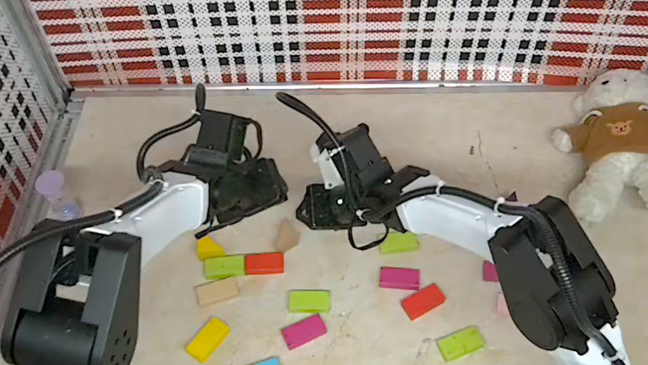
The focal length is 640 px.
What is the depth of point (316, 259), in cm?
100.7
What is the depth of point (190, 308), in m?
0.950
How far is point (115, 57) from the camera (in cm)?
123.1
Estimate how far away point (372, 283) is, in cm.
97.5
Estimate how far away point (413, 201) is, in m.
0.752
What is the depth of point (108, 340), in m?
0.509
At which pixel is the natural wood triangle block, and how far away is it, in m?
(287, 234), 1.028 m
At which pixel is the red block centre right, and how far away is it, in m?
(420, 303), 0.953 m
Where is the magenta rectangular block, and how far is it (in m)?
(296, 335), 0.918 m
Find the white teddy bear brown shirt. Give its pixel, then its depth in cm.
(623, 137), 105.8 cm
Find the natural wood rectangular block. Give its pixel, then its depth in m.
(206, 292), 0.959 m
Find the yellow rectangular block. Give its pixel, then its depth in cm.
(208, 338), 91.4 cm
